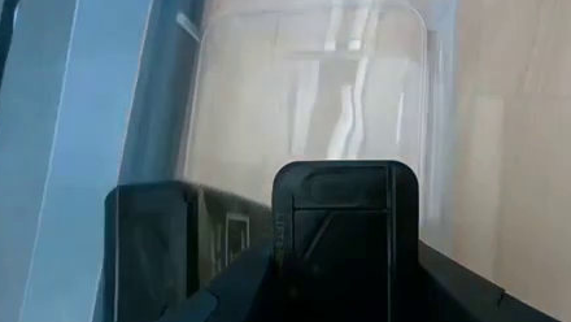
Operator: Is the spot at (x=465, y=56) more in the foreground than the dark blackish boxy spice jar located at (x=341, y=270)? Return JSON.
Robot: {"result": false}
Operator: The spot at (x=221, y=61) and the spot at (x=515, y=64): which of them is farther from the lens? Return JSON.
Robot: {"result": "spot at (x=221, y=61)"}
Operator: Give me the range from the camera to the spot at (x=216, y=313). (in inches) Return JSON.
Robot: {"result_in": 2.5}
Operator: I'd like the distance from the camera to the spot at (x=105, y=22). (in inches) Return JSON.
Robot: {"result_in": 8.1}
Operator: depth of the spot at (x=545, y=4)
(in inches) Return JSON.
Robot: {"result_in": 7.6}
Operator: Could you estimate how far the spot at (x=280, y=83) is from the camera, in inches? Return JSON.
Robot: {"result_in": 8.6}
